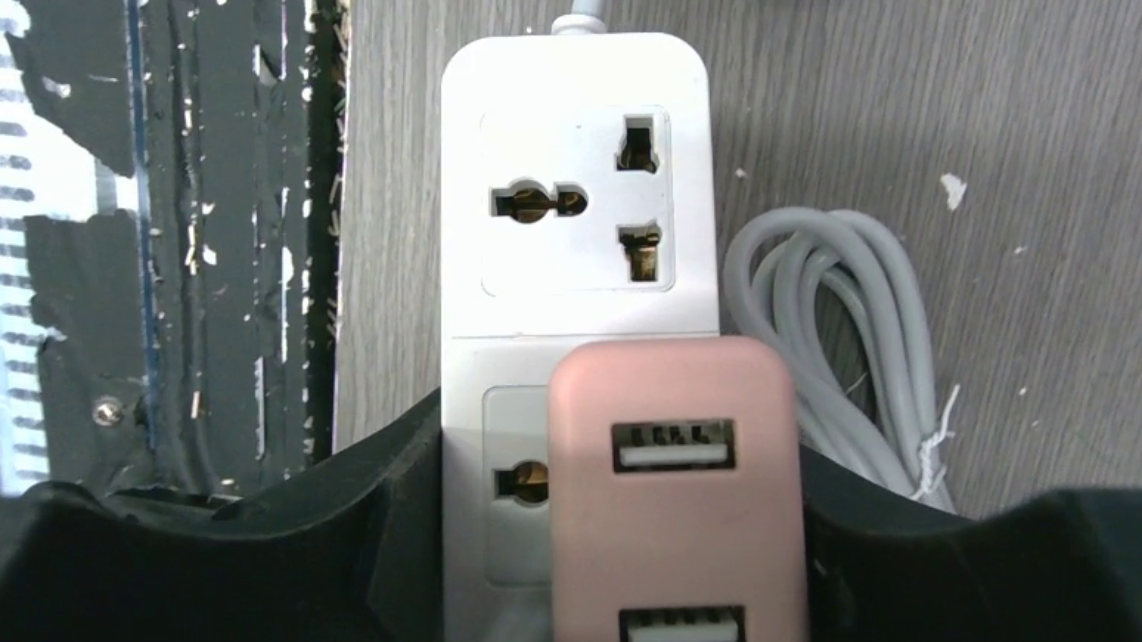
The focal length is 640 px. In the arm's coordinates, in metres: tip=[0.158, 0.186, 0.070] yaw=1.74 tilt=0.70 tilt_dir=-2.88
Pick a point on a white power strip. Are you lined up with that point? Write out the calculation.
White power strip: pixel (576, 163)
Spot straight below the gripper: (584, 394)
Gap right in the picture ≈ 0.002 m
Gap up in the picture ≈ 0.050 m
Picture right, in the arm's axes = (cos(yaw), sin(yaw)) = (cos(1.74), sin(1.74)) = (-0.168, 0.986)
Picture up, in the arm's axes = (-sin(yaw), cos(yaw)) = (-0.986, -0.168)
Move = gap right * picture right + gap up * picture up = 0.002 * (-0.168, 0.986) + 0.050 * (-0.986, -0.168) = (-0.050, -0.006) m
Goal = tip + move = (0.158, 0.186) + (-0.050, -0.006) = (0.108, 0.180) m
Distance to move = sqrt((-0.050)^2 + (-0.006)^2) = 0.050 m
Lined up (within 0.02 m)? 0.050 >= 0.02, so no
